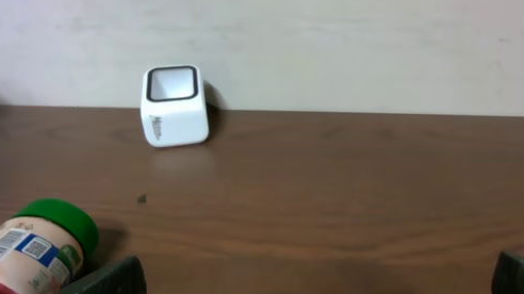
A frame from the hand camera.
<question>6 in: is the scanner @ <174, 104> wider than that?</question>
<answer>No.</answer>
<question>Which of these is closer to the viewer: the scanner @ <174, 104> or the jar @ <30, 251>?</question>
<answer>The jar.</answer>
